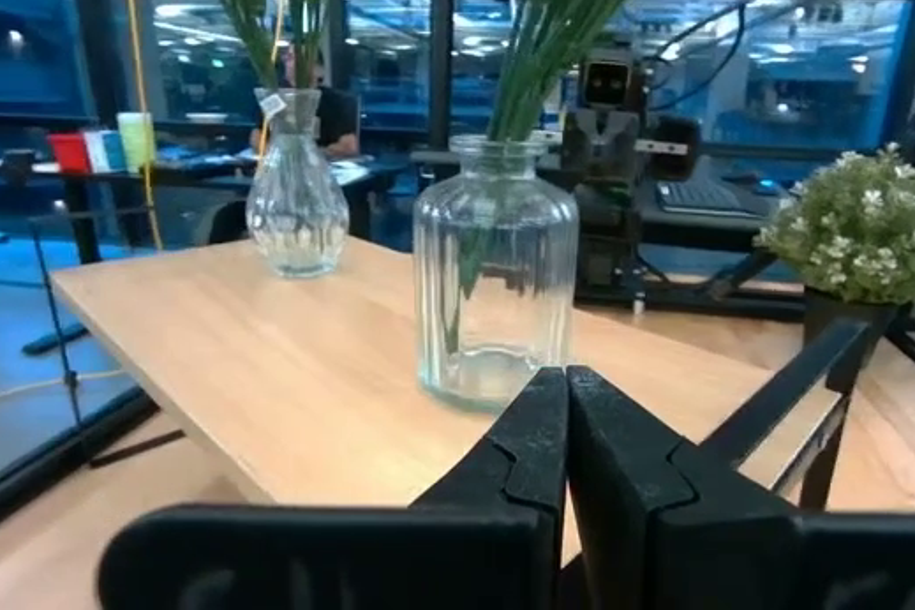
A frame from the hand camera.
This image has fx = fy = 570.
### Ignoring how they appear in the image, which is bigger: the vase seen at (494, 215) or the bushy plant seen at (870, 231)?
the bushy plant

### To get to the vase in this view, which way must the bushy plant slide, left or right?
left

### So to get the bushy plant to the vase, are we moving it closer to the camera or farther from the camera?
closer

